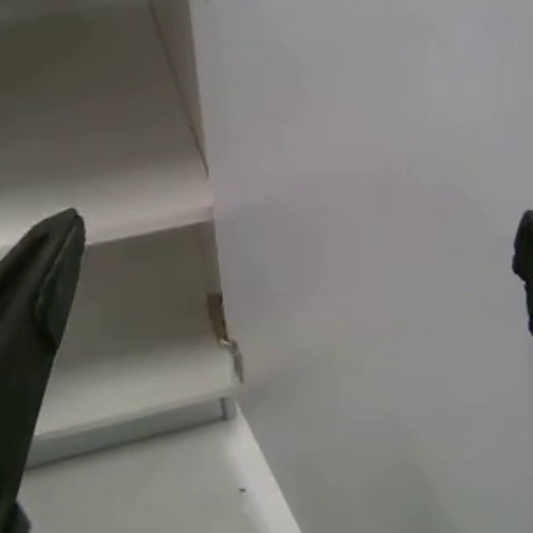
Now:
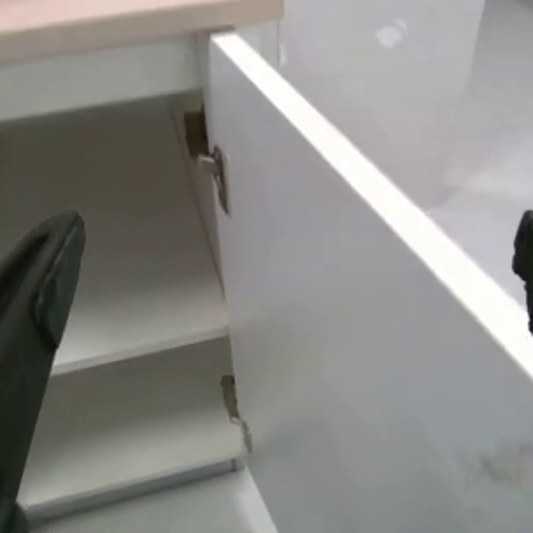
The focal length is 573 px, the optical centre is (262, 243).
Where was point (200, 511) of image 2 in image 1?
[189, 462]
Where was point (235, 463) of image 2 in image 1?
[225, 405]
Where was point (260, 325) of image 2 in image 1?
[247, 160]
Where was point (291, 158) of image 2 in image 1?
out of view
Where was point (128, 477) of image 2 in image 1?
[101, 416]
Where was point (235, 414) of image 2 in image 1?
[224, 336]
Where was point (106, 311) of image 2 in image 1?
[63, 193]
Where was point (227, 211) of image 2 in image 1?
out of view
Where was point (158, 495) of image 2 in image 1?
[140, 444]
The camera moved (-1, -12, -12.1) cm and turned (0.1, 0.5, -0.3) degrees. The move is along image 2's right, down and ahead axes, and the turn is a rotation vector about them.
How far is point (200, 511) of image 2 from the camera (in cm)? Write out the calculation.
In image 1: (189, 462)
Lens distortion: small
With the camera's turn undone = (189, 462) rotated by (-0.1, -0.5, 0.3) degrees = (183, 463)
Shift in y = 463 - 511 = -48 px
Pixels from centre = 463 - 243 = 220 px
Depth = (focal length * move down - pixels from centre * move ahead) / shift = (573 * (-12) - 220 * (-12.1)) / (-48) = (-6876 - (-2662)) / (-48) = -4214 / (-48) = 87.8 cm
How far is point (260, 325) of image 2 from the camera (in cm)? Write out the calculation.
In image 1: (247, 160)
Lens distortion: small
With the camera's turn undone = (247, 160) rotated by (-0.1, -0.5, 0.3) degrees = (242, 161)
Shift in y = 161 - 325 = -164 px
Pixels from centre = 161 - 243 = -82 px
Depth = (focal length * move down - pixels from centre * move ahead) / shift = (573 * (-12) - (-82) * (-12.1)) / (-164) = (-6876 - 992.2) / (-164) = -7868.2 / (-164) = 48.0 cm
